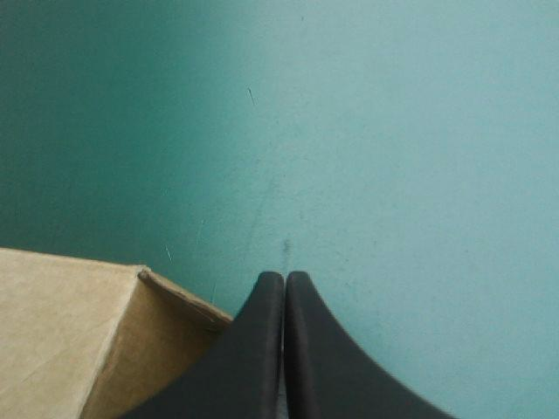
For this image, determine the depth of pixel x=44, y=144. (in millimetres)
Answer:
396
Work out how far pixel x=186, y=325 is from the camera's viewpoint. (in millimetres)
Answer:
186
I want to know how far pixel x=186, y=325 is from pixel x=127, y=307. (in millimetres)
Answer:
39
